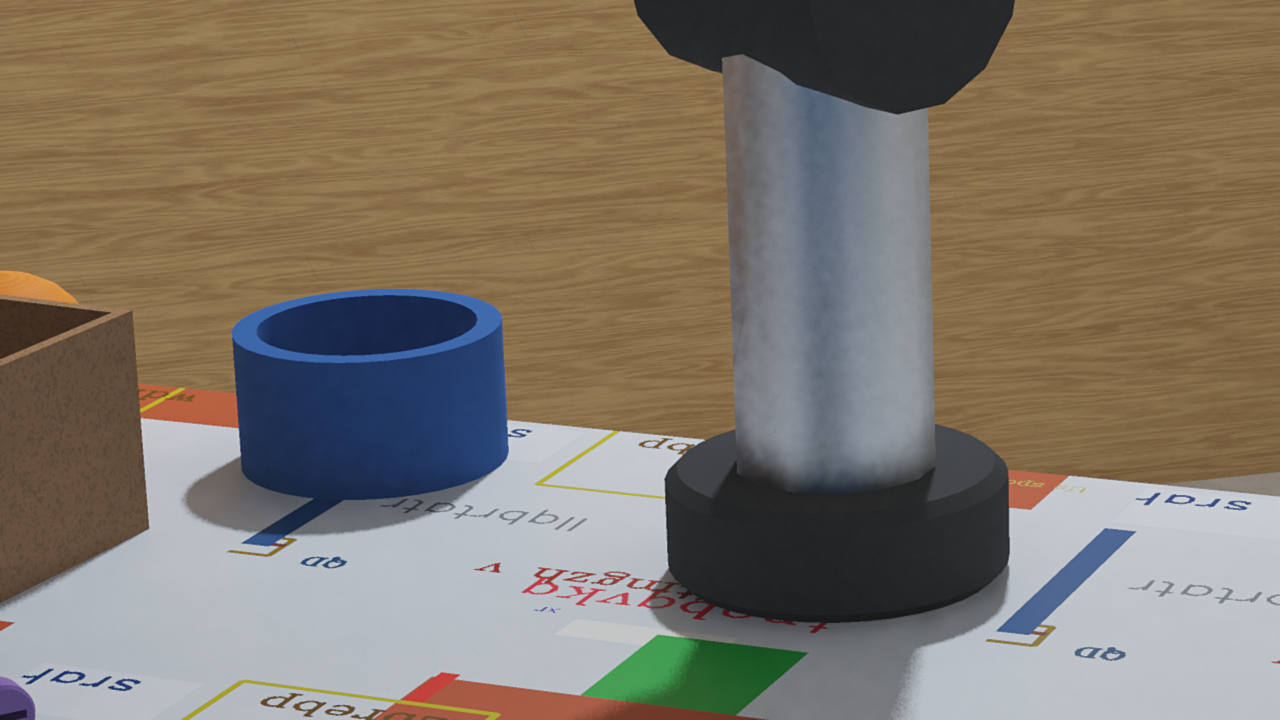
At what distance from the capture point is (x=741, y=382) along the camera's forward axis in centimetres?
126.0

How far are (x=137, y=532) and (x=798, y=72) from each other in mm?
292

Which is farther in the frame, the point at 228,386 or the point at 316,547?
the point at 228,386

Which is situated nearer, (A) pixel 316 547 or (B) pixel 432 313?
(A) pixel 316 547

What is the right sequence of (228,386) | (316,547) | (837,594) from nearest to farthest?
(837,594) < (316,547) < (228,386)

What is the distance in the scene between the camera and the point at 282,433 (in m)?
1.379

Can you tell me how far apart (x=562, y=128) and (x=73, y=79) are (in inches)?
19.40

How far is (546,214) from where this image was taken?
4.156 metres

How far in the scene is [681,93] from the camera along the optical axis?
4152mm

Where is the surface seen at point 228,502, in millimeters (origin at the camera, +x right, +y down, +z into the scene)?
(-138, 48, 1380)

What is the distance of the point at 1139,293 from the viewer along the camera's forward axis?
169.96 inches

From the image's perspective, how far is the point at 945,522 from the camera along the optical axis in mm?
1239

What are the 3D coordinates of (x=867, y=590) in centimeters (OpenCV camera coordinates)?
(6.8, 6.9, 123.5)

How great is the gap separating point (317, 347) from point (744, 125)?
0.266m

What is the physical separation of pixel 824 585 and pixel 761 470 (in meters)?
0.045

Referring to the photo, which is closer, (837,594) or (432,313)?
(837,594)

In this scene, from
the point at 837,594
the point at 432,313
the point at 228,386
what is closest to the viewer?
the point at 837,594

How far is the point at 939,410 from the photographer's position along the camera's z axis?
4.304m

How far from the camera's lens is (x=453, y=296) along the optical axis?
143.8cm

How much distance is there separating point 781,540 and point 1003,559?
79 mm

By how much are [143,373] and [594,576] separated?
286.0cm

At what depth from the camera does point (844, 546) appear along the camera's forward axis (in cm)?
123.1

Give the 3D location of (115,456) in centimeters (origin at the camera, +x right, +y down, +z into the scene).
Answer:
(-17.1, 3.1, 133.5)
